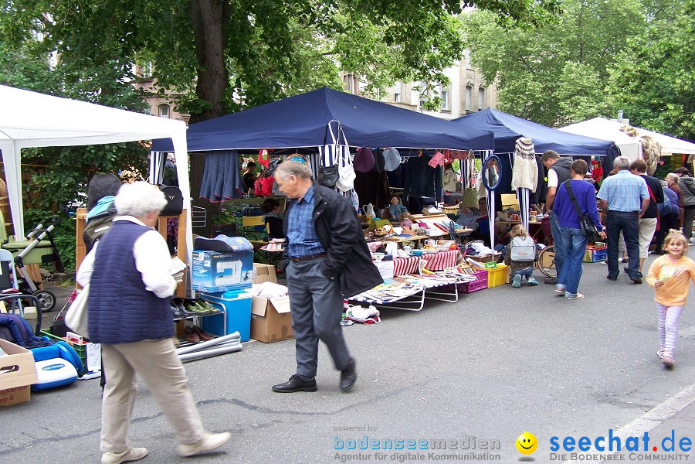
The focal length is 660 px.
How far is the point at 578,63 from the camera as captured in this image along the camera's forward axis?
32594 millimetres

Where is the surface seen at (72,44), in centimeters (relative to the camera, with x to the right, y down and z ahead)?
(-498, -340, 1193)

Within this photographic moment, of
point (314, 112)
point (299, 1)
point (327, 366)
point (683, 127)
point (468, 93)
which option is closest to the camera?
point (327, 366)

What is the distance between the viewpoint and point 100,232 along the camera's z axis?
492 cm

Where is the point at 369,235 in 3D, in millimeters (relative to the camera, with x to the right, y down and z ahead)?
(326, 51, 9742)

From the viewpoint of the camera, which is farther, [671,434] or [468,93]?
[468,93]

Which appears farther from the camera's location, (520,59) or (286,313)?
(520,59)

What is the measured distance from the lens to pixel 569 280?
9.05 meters

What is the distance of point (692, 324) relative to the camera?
7.71 m

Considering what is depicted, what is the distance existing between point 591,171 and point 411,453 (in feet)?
40.4

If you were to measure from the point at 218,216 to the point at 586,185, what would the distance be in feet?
22.7

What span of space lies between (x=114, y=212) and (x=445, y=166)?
1133 centimetres

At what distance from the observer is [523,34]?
108ft

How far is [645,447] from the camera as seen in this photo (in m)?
4.12

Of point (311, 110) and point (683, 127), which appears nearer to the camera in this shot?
point (311, 110)

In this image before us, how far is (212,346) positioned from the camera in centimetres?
643

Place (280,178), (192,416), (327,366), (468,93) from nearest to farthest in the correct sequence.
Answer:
(192,416) → (280,178) → (327,366) → (468,93)

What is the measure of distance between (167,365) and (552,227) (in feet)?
22.9

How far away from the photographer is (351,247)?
493 centimetres

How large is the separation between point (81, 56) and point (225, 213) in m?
4.12

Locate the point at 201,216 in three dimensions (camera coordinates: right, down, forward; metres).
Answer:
(-2.52, -0.27, 11.41)

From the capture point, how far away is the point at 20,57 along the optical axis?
43.2 feet

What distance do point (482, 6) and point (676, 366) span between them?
9128mm
